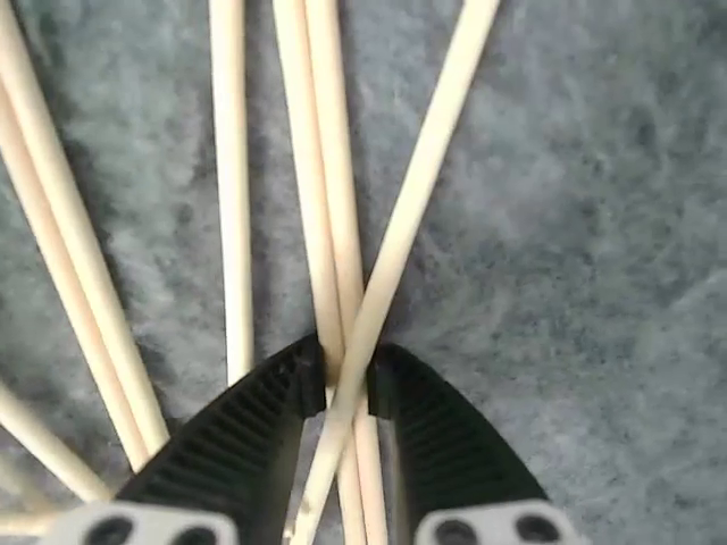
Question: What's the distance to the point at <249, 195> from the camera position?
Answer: About 0.100 m.

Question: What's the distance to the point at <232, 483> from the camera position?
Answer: About 0.084 m.

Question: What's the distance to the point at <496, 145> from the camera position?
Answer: About 0.099 m.

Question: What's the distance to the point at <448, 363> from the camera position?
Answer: About 0.115 m.

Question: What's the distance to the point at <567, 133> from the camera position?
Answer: About 0.098 m.

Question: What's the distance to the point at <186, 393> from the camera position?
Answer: About 0.117 m.

